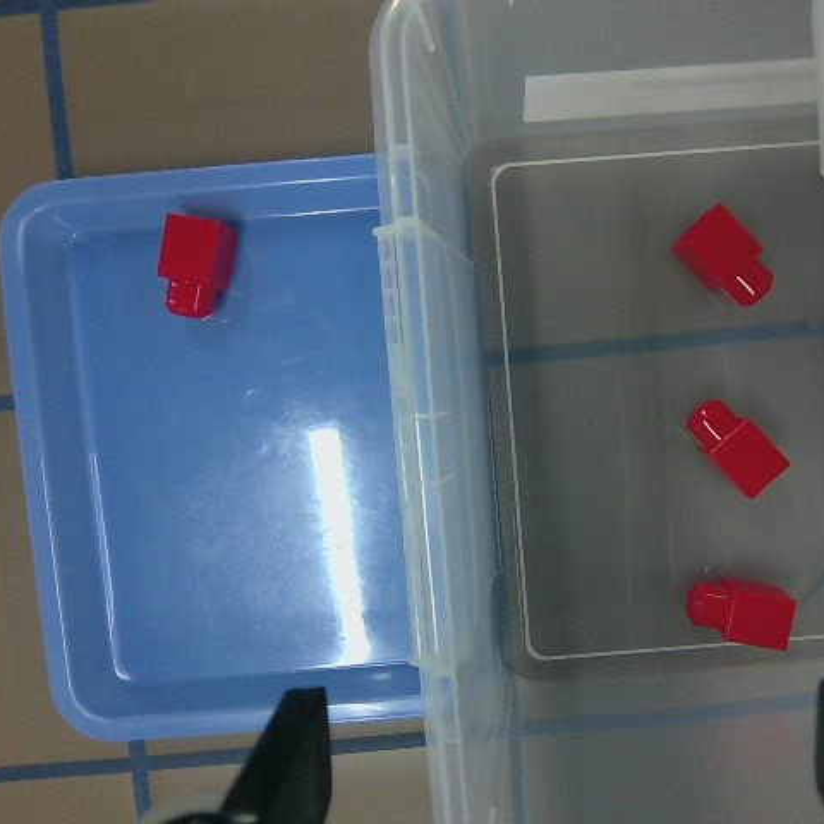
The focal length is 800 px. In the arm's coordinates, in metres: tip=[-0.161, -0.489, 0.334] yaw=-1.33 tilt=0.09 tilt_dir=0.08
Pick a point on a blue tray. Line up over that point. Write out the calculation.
Blue tray: pixel (210, 459)
Spot straight below the gripper: (523, 497)
Error right in the picture ≈ -0.194 m
Error up in the picture ≈ 0.027 m
Picture right, in the arm's axes = (cos(yaw), sin(yaw)) = (cos(-1.33), sin(-1.33)) = (0.238, -0.971)
Picture up, in the arm's axes = (-sin(yaw), cos(yaw)) = (0.971, 0.238)
Move = error right × picture right + error up × picture up = -0.194 × (0.238, -0.971) + 0.027 × (0.971, 0.238) = (-0.020, 0.195) m
Target = tip + move = (-0.161, -0.489) + (-0.020, 0.195) = (-0.181, -0.294) m
Distance to move = √((-0.020)² + 0.195²) = 0.196 m
Already lined up (within 0.02 m)? 0.196 ≥ 0.02, so no
